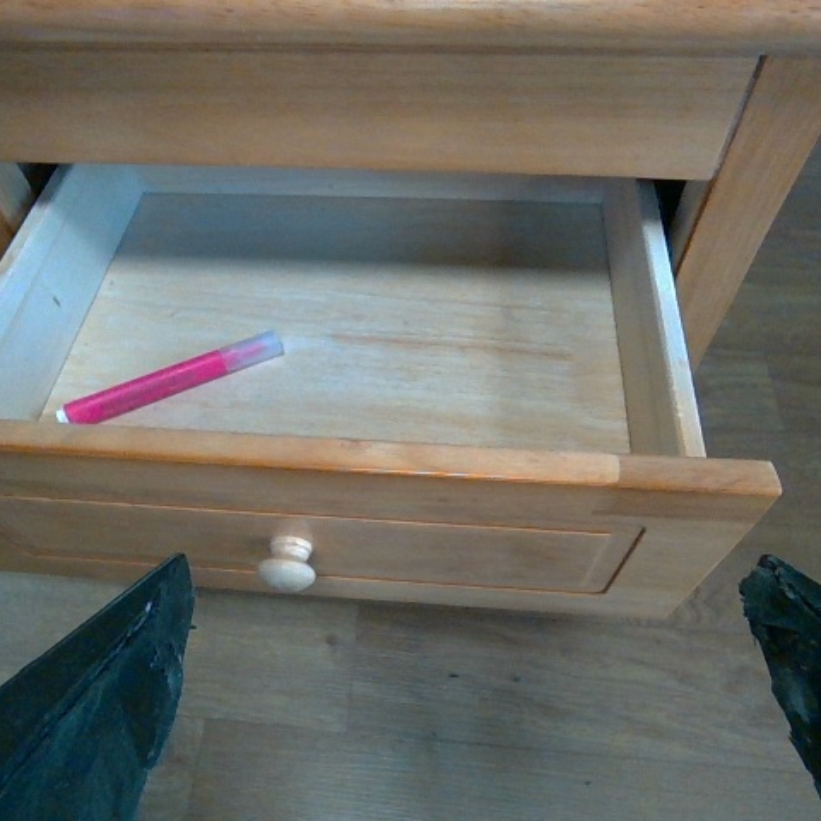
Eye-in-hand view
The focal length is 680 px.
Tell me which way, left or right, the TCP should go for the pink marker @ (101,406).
The answer is left.
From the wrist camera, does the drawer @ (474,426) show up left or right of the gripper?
Right.
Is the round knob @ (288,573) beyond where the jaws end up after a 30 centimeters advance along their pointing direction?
No.
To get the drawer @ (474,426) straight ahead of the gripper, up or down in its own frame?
In the gripper frame, the vertical direction toward the drawer @ (474,426) is down.
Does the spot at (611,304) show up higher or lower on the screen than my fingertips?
In the image, the spot at (611,304) appears higher than the fingertips.
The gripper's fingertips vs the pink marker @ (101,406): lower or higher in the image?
The gripper's fingertips are lower in the image.
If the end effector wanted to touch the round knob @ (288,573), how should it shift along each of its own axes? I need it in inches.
Move the gripper 2.2 inches left, 5.1 inches down and 5.5 inches forward.
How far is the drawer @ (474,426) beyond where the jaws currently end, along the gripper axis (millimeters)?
250 millimeters or so.
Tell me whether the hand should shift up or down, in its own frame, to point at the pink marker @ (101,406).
The gripper should go down.
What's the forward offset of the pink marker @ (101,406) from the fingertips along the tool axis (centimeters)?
25.7 centimeters from the fingertips.
